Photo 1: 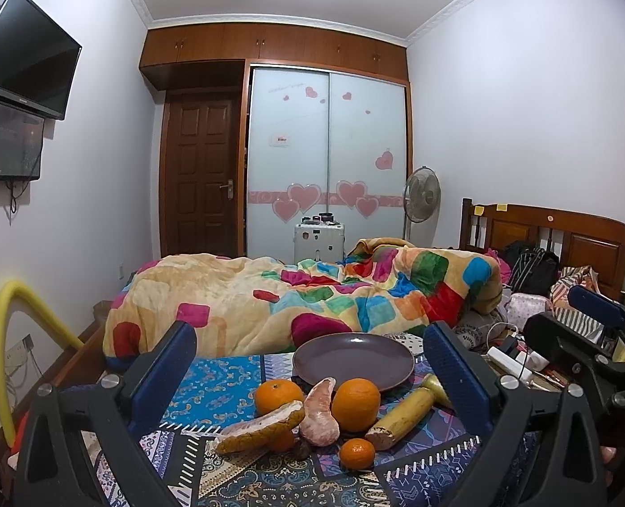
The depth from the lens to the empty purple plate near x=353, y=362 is 1.4 feet.
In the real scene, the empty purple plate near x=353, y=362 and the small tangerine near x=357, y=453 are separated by 0.7 feet, point to point.
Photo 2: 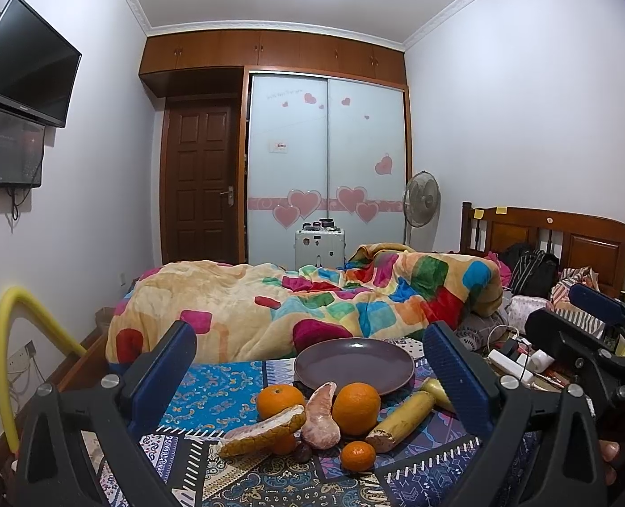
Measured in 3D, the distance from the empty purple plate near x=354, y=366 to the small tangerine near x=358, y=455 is 0.7 feet.
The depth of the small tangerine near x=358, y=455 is 0.7 feet.
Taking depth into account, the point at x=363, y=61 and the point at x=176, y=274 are 8.1 feet apart.
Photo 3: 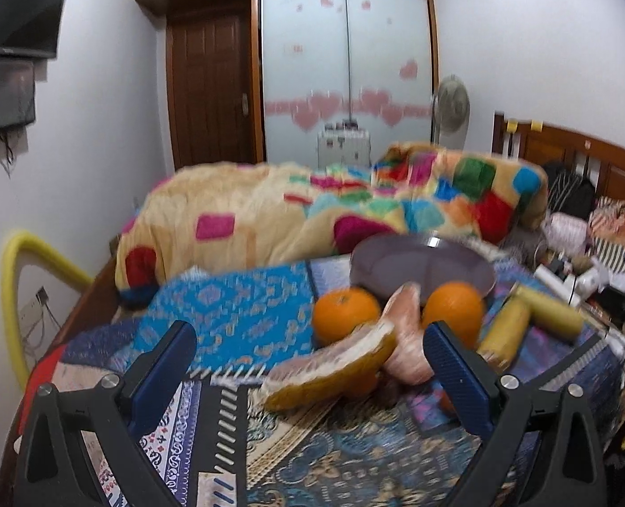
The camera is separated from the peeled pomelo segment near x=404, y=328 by 0.7 feet.
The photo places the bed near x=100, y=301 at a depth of 1.6 feet.
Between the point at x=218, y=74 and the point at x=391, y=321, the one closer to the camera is the point at x=391, y=321.
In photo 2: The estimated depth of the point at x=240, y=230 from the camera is 7.1 feet.
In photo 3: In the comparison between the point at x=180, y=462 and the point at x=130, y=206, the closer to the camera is the point at x=180, y=462.
